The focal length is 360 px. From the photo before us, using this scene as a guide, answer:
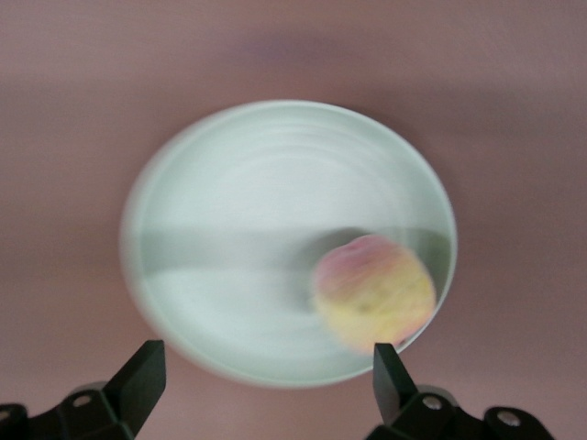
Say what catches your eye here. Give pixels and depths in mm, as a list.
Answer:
- pale yellow-green fruit [373, 291]: 214 mm
- plate [248, 202]: 257 mm

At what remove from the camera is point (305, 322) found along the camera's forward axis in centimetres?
29.8

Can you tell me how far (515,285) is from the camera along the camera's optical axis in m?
0.28

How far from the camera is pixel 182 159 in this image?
237 mm

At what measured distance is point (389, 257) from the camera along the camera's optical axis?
0.23 m

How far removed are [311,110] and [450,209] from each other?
4.57 inches

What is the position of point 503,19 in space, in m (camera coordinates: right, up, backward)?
(0.126, 0.123, -0.214)

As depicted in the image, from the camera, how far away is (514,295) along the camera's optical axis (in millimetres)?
288

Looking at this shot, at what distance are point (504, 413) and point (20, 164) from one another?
0.31 meters

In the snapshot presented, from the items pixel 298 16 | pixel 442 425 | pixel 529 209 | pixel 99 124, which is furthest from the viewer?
pixel 529 209

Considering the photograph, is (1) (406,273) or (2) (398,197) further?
(2) (398,197)

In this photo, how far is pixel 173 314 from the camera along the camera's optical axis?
282mm

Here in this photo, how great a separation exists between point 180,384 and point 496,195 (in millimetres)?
315

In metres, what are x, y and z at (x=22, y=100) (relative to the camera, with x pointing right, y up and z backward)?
(-0.180, 0.080, -0.231)

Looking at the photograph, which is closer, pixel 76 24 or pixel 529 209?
pixel 76 24

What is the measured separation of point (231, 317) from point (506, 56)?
27.2 cm

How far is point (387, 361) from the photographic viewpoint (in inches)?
5.04

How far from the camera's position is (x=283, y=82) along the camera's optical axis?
22.7cm
